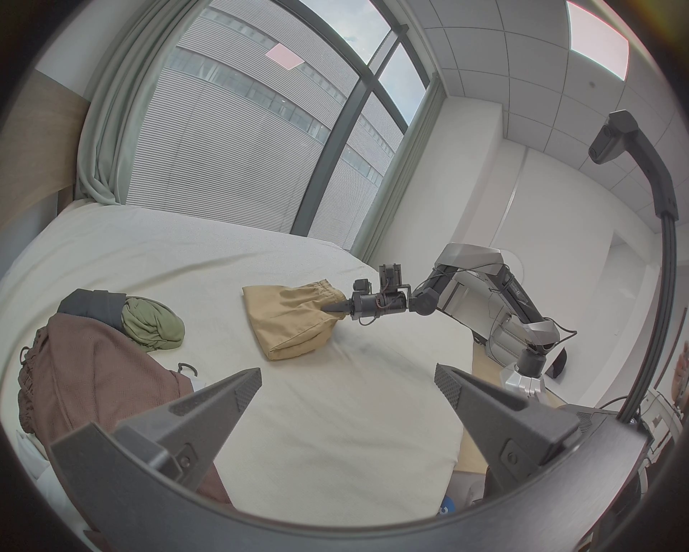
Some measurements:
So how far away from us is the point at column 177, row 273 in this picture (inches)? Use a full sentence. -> From the viewpoint of this photo, the point at column 177, row 273 is 15.7 inches away.
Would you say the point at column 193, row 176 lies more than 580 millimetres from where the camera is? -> Yes.
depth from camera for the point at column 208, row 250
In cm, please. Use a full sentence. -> The range from the camera to the point at column 208, row 250 is 59.1 centimetres.
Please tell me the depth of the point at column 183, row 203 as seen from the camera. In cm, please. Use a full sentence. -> Seen from the camera, the point at column 183, row 203 lies at a depth of 87.5 centimetres.
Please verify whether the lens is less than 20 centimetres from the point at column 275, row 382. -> No.
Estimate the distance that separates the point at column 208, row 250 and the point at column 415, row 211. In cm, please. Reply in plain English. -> Straight-line distance, the point at column 208, row 250 to the point at column 415, row 211: 211.9 centimetres.
